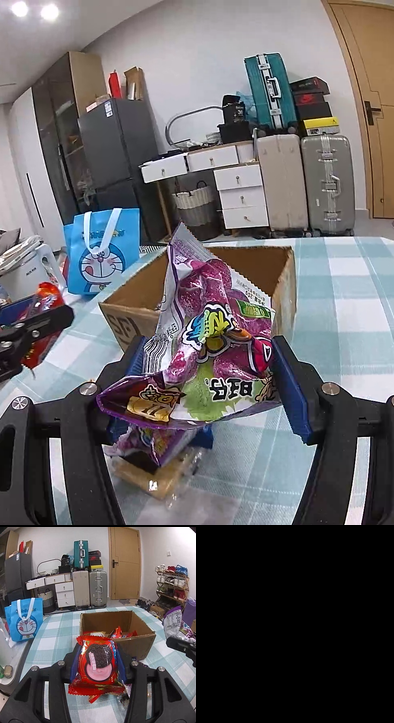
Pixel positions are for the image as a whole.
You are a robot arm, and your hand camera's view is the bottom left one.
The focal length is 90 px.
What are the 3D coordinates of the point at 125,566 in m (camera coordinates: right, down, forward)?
(0.822, -1.754, 2.306)

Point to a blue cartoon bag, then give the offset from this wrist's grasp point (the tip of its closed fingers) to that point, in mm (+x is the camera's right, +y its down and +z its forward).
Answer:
[24, 620], offset (-502, -53, 353)

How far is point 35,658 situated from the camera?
307 millimetres

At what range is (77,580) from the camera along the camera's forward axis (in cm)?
179.9

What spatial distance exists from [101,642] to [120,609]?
0.654m

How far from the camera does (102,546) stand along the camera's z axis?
1.900 m

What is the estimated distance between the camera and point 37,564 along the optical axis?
168.5cm

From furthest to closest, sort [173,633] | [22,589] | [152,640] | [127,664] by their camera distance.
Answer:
1. [22,589]
2. [152,640]
3. [173,633]
4. [127,664]

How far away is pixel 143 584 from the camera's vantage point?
2.667 m

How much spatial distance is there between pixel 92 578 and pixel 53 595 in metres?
1.048

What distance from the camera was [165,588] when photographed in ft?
5.175

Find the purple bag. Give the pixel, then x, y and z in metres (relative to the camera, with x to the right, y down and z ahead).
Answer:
[175,623], at (0.166, -0.001, 0.149)

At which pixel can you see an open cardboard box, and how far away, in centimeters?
(137, 646), 25.8 centimeters

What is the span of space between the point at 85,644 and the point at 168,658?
1.182 feet

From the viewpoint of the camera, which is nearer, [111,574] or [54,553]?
[54,553]

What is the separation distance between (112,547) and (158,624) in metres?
2.637

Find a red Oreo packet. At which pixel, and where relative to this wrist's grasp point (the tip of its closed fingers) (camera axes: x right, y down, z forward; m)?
(99, 662), offset (0.002, 0.010, -0.041)

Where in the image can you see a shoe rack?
[172,586]

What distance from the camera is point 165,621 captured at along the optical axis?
0.181 metres

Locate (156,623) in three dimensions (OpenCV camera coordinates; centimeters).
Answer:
(37.9, -0.9, 51.2)

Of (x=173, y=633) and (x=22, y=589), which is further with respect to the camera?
(x=22, y=589)

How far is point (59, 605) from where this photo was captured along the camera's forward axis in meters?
2.053
